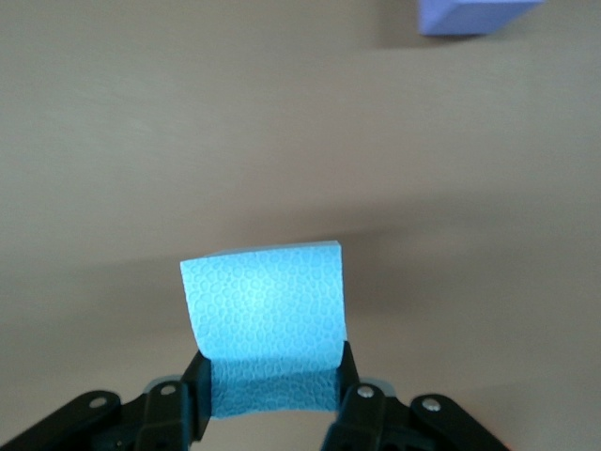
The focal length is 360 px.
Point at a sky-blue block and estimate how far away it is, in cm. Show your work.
Location: (266, 305)
Edges: (260, 248), (274, 410)
Size in pixels = √((274 − 260)² + (410 − 248)²) = 163 px
Real size ≈ 6.1 cm
Depth = focal length × real size / size in pixels = 360 × 6.1 / 163 = 13.5 cm
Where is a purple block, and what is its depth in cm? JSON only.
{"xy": [443, 18], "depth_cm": 25.9}
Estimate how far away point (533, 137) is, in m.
0.314
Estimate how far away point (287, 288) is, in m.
0.131
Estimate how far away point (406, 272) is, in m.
0.326
